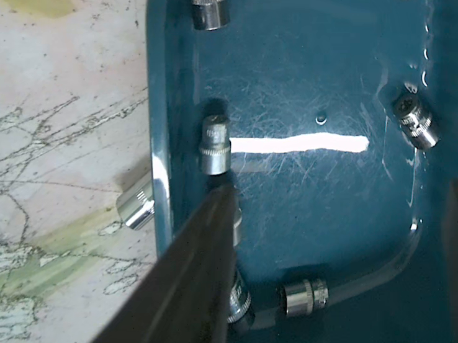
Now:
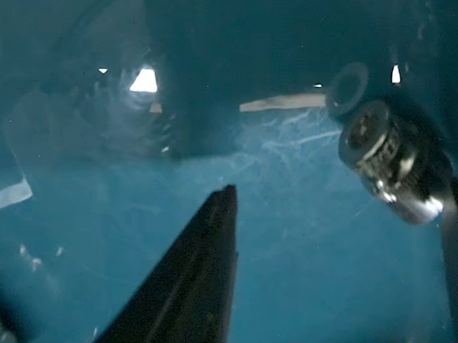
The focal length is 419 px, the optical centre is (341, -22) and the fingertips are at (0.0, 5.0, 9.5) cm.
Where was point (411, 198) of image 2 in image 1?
[426, 134]
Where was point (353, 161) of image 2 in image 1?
[403, 118]
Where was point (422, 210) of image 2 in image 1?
[429, 141]
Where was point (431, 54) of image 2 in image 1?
[437, 74]
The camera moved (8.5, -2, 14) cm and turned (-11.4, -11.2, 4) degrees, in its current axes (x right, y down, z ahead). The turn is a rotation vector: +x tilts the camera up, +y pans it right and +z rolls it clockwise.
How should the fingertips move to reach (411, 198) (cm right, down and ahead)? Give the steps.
Match in image 1: (426, 134)
Lens distortion: small
Without the rotation = (426, 134) rotated by (11.4, 11.2, -4) degrees = (517, 42)
Parallax in y = 42 - 198 = -156 px
Pixels from centre = 42 - (-22) = 64 px
Depth = (focal length * move down - pixels from centre * move ahead) / parallax = (419 * (-2) - 64 * 14) / (-156) = (-838 - 896) / (-156) = -1734 / (-156) = 11.1 cm
Right of the camera ~ 1.9 cm
Down from the camera ~ 5.5 cm
From the fingertips = (right, down, depth) - fingertips = (1.9, 5.5, 11.1) - (0.0, 5.0, 9.5) = (1.9, 0.5, 1.6) cm
If I closed now, would that point be between the fingertips? maybe
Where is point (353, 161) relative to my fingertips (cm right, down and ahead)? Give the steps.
Match in image 1: (403, 118)
Lens distortion: small
Without the rotation = (403, 118) rotated by (11.4, 11.2, -4) degrees = (493, 27)
Parallax in x = 493 - 353 = 140 px
Pixels from centre = 493 - 341 = 152 px
Depth = (focal length * move right - pixels from centre * move ahead) / parallax = (419 * 8.5 - 152 * 14) / 140 = (3561.5 - 2128) / 140 = 1433.5 / 140 = 10.2 cm
Right of the camera ~ 0.3 cm
Down from the camera ~ 4.2 cm
From the fingertips = (right, down, depth) - fingertips = (0.3, 4.2, 10.2) - (0.0, 5.0, 9.5) = (0.3, -0.8, 0.7) cm
If I closed now, would that point be between the fingertips? maybe
